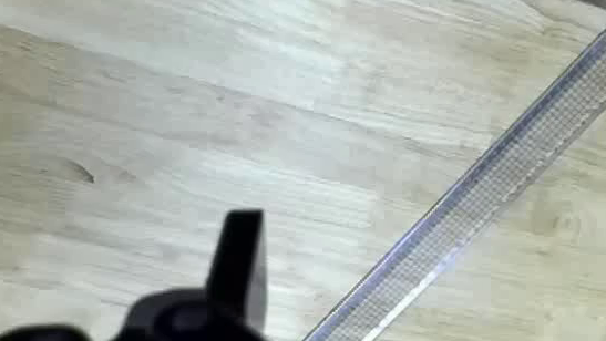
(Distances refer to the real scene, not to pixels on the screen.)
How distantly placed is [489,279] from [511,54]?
198 mm

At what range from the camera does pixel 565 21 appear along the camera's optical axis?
1.983ft

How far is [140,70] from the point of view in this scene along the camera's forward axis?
59.9cm

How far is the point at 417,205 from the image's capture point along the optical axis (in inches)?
25.91

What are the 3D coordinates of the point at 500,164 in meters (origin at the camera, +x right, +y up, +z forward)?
(0.159, 0.005, 0.648)

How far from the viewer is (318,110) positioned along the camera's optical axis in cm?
62.0

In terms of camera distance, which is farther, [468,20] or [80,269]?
[80,269]

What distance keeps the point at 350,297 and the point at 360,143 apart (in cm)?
13.9

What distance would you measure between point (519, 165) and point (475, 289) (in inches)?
4.65

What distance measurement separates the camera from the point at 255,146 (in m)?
0.63

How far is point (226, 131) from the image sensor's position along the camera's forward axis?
24.49 inches

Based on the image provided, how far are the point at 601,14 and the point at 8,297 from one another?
20.32 inches

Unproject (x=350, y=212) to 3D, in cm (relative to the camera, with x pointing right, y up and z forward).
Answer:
(3.9, -3.3, 65.6)

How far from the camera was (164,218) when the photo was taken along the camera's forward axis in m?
0.65

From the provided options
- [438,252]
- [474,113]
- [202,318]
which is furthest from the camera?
[438,252]

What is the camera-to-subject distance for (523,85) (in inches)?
24.54

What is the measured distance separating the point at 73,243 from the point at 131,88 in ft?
0.45

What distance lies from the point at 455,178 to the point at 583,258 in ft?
0.46

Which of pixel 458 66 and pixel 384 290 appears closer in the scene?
pixel 458 66

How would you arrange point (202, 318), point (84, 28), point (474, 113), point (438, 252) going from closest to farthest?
point (202, 318), point (84, 28), point (474, 113), point (438, 252)

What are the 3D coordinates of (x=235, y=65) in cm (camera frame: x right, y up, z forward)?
(-5.0, 7.8, 60.3)

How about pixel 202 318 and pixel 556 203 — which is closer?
pixel 202 318

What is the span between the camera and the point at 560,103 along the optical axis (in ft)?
2.07
